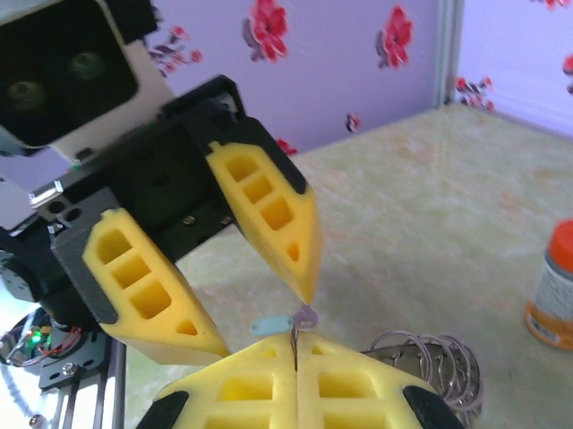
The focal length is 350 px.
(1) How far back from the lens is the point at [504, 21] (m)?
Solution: 0.622
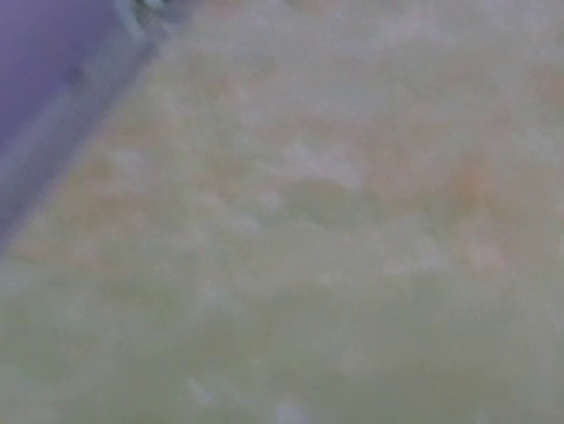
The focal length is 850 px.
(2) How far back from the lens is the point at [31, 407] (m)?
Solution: 0.278
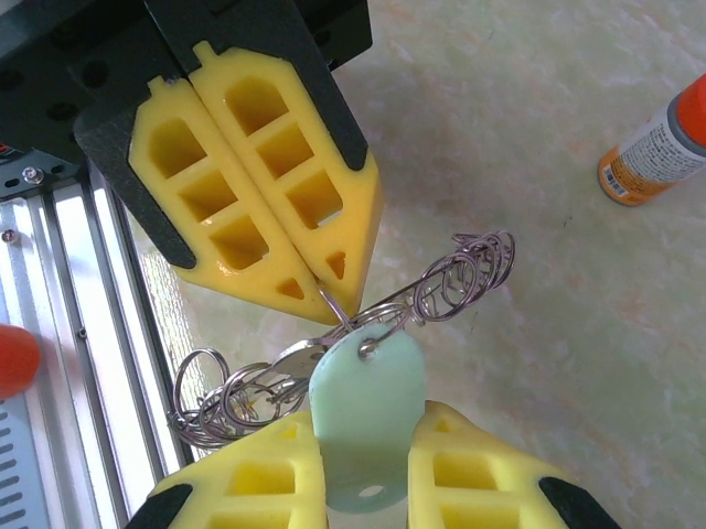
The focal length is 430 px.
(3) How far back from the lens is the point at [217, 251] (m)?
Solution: 0.096
